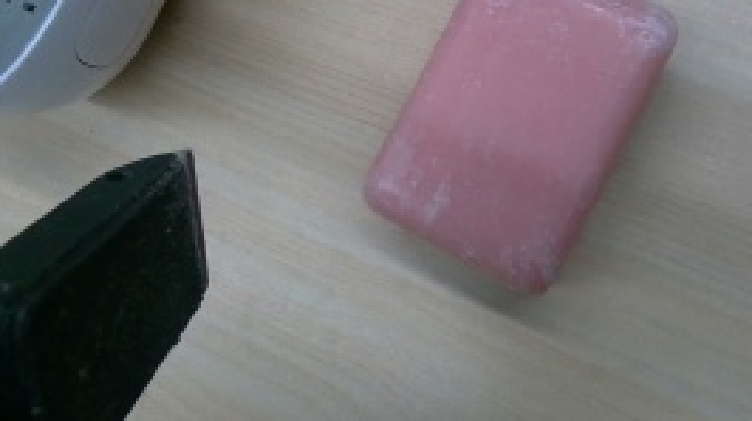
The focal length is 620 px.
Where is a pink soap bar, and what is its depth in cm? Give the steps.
Pixel: (541, 77)
Edges: (428, 66), (611, 161)
Apparent span = √((611 − 428)² + (161 − 66)²) = 206 px
Physical span ≈ 4.9 cm
Depth = focal length × physical span ÷ apparent span = 620 × 4.9 ÷ 206 = 14.7 cm
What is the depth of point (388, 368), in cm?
17.0
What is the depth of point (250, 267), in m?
0.181
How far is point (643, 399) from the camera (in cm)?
15.8
